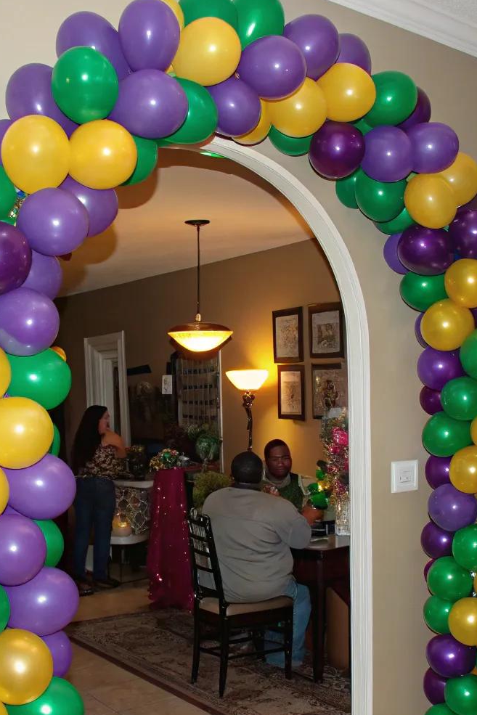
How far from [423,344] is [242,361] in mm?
4372

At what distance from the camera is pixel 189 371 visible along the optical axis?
8.37 m

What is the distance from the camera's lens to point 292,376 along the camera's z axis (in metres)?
7.18

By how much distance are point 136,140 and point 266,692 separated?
326 centimetres

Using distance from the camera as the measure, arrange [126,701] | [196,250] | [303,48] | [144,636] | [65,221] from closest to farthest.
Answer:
1. [65,221]
2. [303,48]
3. [126,701]
4. [144,636]
5. [196,250]

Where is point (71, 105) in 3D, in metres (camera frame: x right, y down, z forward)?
(-0.41, -0.62, 2.18)

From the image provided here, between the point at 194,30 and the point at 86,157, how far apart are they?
50 cm

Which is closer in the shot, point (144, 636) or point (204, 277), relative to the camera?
point (144, 636)

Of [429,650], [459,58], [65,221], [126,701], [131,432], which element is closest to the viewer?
[65,221]

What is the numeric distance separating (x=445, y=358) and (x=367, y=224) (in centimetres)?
61

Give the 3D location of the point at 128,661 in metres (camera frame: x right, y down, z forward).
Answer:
(-0.66, 1.84, 5.14)

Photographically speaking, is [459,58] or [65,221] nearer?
[65,221]

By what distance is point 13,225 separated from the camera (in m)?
2.19

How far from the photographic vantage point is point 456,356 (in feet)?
10.3

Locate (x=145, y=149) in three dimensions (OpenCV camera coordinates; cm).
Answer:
(-25, -56, 236)

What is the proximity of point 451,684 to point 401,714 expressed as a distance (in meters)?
0.40

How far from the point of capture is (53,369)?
2.12 metres

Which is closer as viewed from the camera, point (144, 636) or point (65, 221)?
point (65, 221)

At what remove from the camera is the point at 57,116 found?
7.43 feet

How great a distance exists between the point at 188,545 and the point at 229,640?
1523 millimetres

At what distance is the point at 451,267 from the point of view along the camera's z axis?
3089 mm

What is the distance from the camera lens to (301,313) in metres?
7.09

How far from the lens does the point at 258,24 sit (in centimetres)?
254
